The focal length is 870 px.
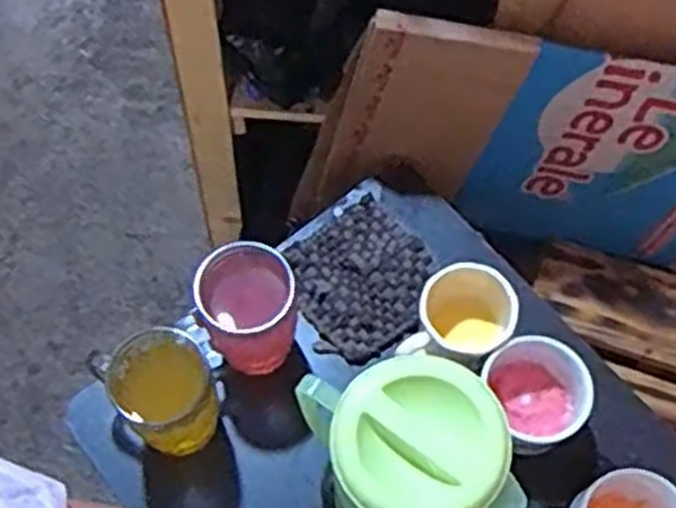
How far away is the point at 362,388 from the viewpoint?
1.783 ft

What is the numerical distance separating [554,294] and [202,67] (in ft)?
1.39

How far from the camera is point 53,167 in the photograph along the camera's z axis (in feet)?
5.62

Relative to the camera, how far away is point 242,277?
2.235 ft

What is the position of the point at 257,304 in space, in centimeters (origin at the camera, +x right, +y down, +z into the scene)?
(-6.3, 3.9, 67.8)

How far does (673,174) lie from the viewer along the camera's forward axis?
84.5 cm

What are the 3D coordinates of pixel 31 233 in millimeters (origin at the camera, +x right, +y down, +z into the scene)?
(-585, -39, 1653)

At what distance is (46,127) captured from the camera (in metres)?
1.69

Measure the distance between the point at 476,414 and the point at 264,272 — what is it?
22.3cm

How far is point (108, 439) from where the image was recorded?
0.73 m

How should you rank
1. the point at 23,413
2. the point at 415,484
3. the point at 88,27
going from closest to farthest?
the point at 415,484, the point at 23,413, the point at 88,27

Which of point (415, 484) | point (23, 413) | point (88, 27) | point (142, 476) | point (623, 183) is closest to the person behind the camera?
point (415, 484)

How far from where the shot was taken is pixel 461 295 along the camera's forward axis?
2.530ft

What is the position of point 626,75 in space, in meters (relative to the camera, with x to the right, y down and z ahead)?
(0.240, -0.148, 0.748)

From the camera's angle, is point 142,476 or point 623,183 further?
point 623,183

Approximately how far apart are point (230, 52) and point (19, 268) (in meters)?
0.94

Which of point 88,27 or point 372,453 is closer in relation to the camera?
point 372,453

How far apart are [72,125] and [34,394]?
0.54 m

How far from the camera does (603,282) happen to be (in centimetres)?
92.8

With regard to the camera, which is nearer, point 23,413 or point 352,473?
point 352,473

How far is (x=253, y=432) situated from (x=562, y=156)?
38.7 centimetres

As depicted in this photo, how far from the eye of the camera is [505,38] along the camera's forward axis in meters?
0.73

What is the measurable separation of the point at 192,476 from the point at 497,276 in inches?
11.93
